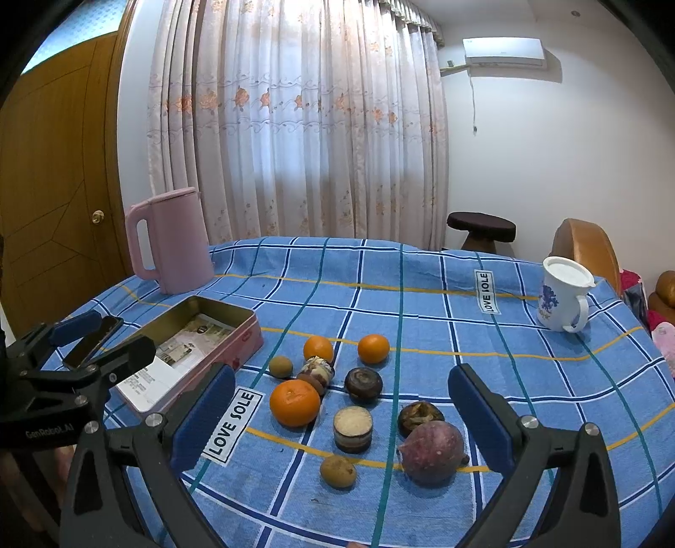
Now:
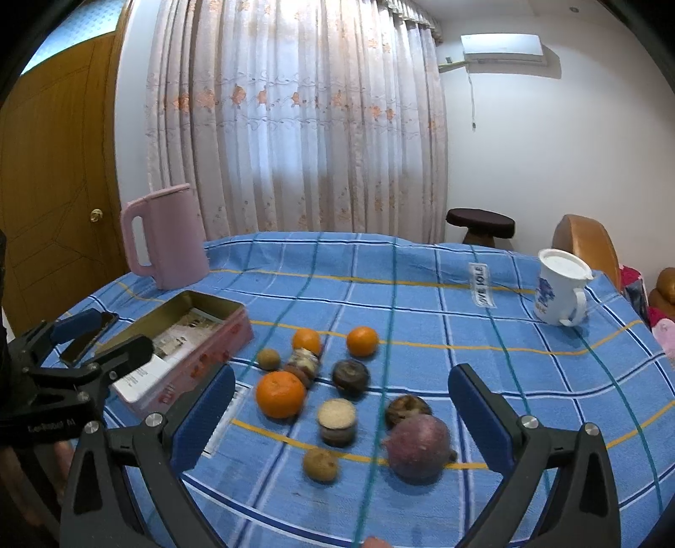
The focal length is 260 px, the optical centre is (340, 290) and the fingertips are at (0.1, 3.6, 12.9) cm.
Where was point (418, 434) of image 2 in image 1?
[433, 439]
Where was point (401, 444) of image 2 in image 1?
[417, 450]
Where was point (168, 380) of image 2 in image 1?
[178, 389]
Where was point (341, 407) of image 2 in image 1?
[356, 414]
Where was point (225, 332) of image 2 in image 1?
[235, 340]
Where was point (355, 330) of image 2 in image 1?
[365, 337]
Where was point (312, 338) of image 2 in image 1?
[323, 345]
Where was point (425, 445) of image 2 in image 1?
[440, 450]
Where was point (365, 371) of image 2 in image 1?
[378, 379]
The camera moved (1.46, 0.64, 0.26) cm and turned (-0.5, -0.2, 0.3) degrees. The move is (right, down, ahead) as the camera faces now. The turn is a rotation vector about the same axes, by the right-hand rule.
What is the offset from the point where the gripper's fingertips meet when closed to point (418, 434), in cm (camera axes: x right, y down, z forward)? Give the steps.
Match in image 1: (433, 439)
Lens distortion: too large to triangulate
Depth: about 15.3 cm
Right of the camera: about 5.4 cm
Down from the camera: about 9.9 cm
Offset = (right, down, depth) - fingertips = (5.4, 9.9, 15.3) - (0.1, 3.6, 12.9) = (5.3, 6.3, 2.4) cm
Between the fingers? no
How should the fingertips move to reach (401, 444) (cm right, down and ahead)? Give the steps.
Match in image 1: (417, 450)
Lens distortion: too large to triangulate
Depth: about 15.4 cm
Right of the camera: about 4.3 cm
Down from the camera: about 10.8 cm
Offset = (right, down, depth) - fingertips = (4.3, 10.8, 15.4) - (0.1, 3.6, 12.9) = (4.2, 7.2, 2.5) cm
Between the fingers? no
